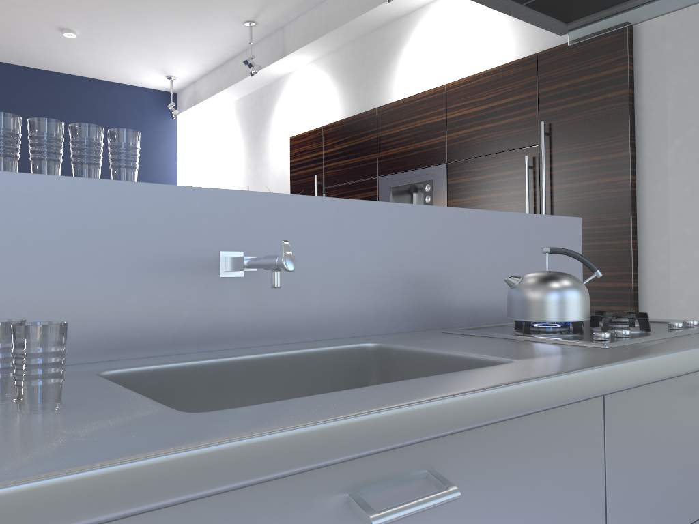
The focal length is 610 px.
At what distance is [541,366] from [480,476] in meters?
0.28

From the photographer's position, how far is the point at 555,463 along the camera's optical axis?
1092mm

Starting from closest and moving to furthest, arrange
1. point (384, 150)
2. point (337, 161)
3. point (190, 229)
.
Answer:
point (190, 229)
point (384, 150)
point (337, 161)

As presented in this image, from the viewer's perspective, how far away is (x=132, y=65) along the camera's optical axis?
6.98m

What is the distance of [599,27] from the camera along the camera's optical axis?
2270 mm

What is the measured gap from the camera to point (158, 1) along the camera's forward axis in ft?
17.5

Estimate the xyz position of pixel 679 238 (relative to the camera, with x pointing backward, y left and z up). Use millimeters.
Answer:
(-3287, -1792, 128)

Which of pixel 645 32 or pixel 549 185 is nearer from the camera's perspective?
pixel 645 32

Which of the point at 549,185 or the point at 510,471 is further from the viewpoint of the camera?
the point at 549,185

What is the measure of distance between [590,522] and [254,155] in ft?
20.7

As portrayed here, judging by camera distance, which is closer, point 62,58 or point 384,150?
point 384,150

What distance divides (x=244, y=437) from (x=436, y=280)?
51.2 inches

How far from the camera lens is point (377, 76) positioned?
208 inches

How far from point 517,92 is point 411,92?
112 cm

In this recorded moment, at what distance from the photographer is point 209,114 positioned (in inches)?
314

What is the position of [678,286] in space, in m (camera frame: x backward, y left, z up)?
(-3.29, -1.79, -0.14)

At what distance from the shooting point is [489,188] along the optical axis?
423 cm

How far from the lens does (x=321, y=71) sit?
5.94 meters

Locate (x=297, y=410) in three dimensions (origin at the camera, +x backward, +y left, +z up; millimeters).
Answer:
(-808, 70, -198)

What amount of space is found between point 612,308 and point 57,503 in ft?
11.4

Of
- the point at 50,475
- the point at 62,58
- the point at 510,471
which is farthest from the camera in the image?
the point at 62,58

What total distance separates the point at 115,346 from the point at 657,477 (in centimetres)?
121

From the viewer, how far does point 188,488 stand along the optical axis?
642mm
